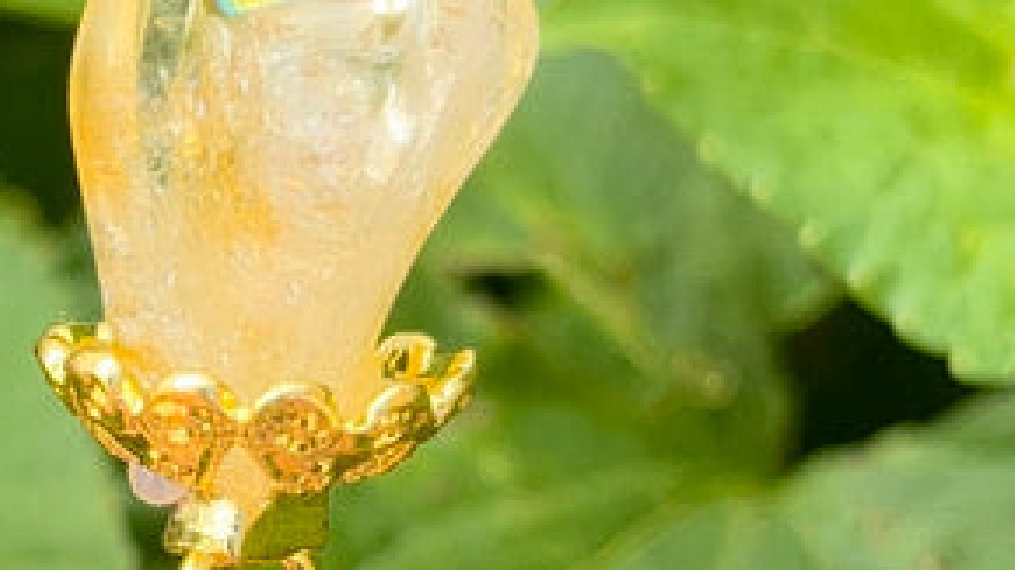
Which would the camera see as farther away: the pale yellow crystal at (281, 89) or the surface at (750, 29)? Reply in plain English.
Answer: The farther one is the surface at (750, 29).
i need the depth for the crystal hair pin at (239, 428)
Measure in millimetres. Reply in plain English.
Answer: Approximately 170mm.
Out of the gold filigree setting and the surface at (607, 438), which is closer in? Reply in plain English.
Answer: It's the gold filigree setting.
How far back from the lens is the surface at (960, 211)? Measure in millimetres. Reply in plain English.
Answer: I'd estimate 210mm.
